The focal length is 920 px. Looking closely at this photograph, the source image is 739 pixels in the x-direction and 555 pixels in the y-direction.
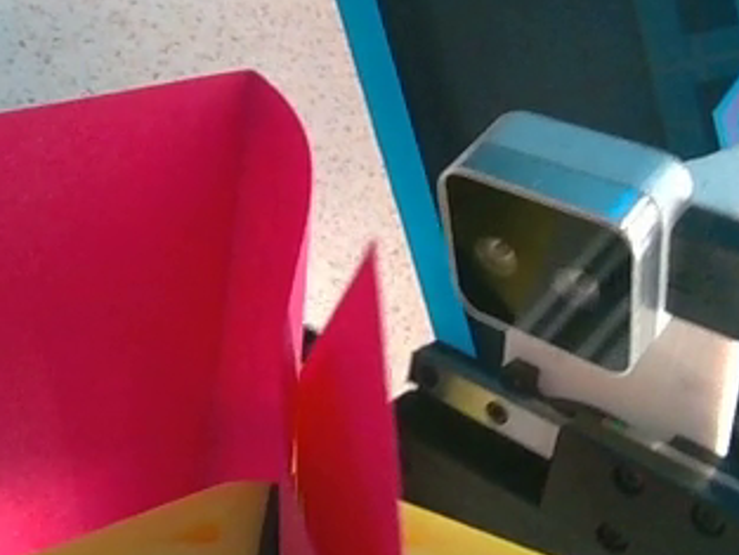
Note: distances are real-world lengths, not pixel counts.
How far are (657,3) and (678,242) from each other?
47.2cm

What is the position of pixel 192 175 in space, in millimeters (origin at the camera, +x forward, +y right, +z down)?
(115, -23, -13)

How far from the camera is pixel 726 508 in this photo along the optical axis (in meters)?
0.182

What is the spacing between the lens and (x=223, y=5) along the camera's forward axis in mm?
496

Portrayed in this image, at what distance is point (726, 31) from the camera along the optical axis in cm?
58.2

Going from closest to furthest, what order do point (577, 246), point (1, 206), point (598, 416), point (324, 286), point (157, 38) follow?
1. point (1, 206)
2. point (577, 246)
3. point (598, 416)
4. point (157, 38)
5. point (324, 286)

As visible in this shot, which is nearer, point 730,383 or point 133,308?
point 133,308

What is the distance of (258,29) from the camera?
1.714ft

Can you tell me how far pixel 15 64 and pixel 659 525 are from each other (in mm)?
306

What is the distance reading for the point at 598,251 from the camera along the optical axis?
16.9cm

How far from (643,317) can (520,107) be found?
1.646 ft

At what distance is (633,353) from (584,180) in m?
0.036

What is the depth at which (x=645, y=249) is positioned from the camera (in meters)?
0.166

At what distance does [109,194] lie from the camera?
0.110 metres

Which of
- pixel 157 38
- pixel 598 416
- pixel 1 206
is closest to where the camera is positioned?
pixel 1 206

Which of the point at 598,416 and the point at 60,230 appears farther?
the point at 598,416

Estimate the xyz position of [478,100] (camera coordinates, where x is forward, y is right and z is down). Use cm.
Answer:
(67.1, 7.8, -12.9)

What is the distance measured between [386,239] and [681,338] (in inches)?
17.48

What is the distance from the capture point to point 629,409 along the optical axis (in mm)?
205

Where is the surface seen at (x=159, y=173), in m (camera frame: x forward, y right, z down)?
(0.113, -0.026, -0.013)

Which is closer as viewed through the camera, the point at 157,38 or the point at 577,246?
the point at 577,246

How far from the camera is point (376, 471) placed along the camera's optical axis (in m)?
0.062

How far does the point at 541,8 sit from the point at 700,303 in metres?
0.490
